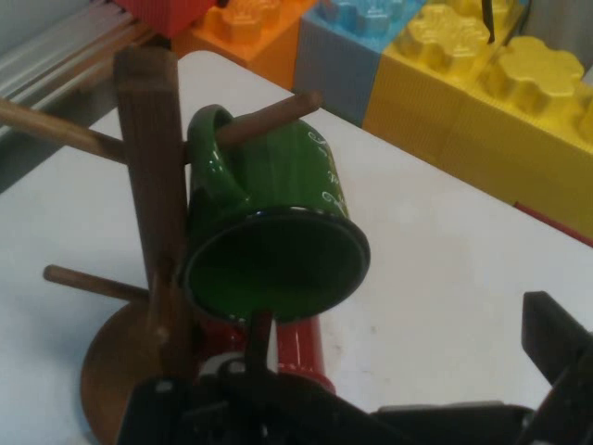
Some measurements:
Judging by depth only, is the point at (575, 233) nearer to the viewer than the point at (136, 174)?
No
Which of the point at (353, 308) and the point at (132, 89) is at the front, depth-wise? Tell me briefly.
Closer: the point at (132, 89)
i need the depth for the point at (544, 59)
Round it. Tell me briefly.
0.86 m or so.
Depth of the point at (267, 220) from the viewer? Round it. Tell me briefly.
Around 0.24 m.
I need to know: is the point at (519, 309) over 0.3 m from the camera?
Yes
